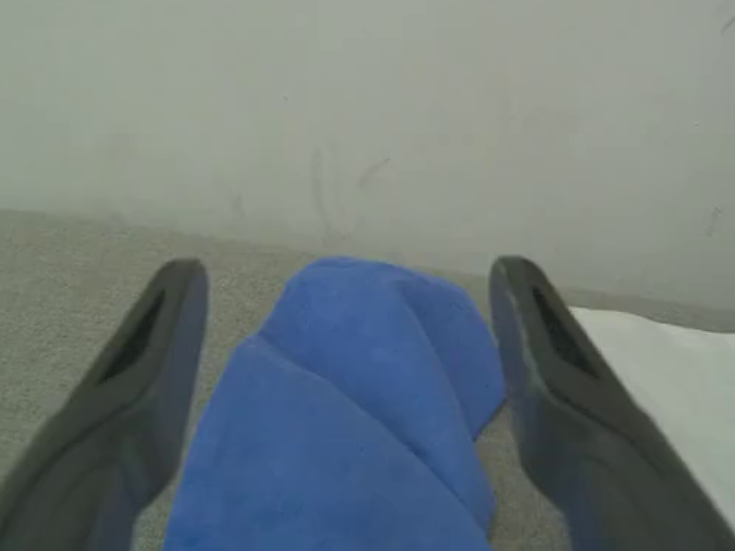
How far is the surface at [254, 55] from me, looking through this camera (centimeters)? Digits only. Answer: 44.3
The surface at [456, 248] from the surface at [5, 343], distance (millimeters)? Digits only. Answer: 297
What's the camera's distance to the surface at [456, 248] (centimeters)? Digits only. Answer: 50.1
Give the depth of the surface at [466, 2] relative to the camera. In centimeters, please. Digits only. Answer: 40.6
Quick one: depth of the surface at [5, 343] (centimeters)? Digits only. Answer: 28.4
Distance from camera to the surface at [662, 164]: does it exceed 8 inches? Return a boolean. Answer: True
